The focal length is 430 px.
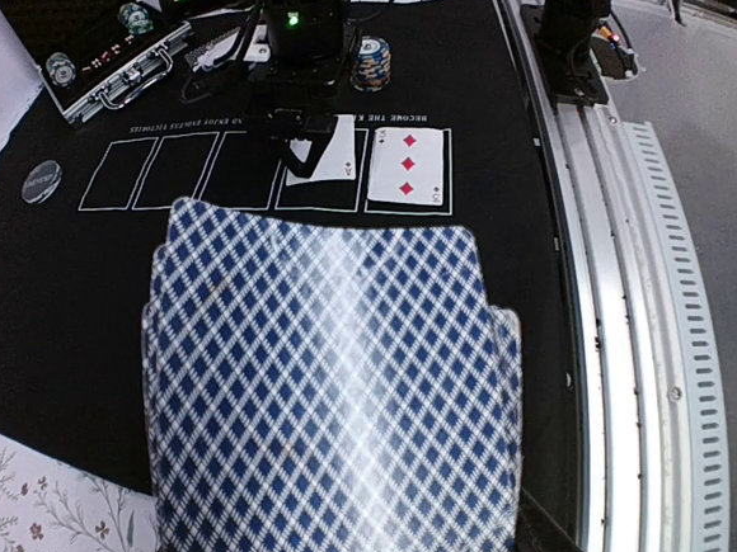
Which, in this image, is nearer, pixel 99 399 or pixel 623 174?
pixel 99 399

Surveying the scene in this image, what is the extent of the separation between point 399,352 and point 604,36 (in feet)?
1.89

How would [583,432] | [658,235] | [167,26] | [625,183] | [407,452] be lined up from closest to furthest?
[407,452]
[583,432]
[658,235]
[625,183]
[167,26]

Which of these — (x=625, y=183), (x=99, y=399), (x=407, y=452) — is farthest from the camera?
(x=625, y=183)

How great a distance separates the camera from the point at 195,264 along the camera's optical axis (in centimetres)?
6.6

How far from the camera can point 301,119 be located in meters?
0.28

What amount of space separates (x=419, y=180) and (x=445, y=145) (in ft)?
0.16

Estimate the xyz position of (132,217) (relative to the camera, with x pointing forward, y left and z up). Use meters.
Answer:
(0.372, 0.226, 0.056)

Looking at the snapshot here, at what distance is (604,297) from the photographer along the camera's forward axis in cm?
30.2

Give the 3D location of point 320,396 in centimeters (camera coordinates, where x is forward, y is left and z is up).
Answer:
(6.7, 0.8, -1.9)

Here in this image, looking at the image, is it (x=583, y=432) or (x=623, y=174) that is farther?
(x=623, y=174)

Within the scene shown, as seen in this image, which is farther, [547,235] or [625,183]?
[625,183]

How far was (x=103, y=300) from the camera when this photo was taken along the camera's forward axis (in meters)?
0.34

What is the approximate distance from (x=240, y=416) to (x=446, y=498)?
36 millimetres

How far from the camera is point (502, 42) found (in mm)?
439

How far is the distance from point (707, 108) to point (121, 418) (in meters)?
0.69

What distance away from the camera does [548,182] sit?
13.95 inches

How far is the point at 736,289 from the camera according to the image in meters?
0.29

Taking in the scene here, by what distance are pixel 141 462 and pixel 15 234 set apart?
0.32 m

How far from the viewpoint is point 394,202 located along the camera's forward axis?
35.1 centimetres

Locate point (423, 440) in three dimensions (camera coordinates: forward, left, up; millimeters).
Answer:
(68, -9, -27)

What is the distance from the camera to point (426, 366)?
73 mm

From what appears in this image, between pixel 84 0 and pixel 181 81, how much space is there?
29.2cm
